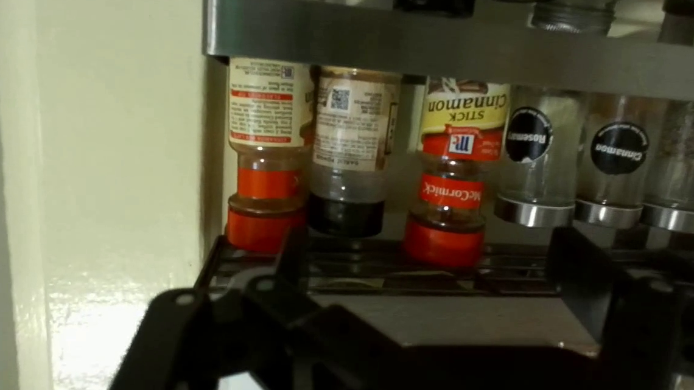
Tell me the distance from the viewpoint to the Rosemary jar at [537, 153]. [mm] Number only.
246
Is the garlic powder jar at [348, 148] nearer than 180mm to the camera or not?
Nope.
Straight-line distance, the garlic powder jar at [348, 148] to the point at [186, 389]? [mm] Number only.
157
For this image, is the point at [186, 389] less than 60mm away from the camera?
Nope.
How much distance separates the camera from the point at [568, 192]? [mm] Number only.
251
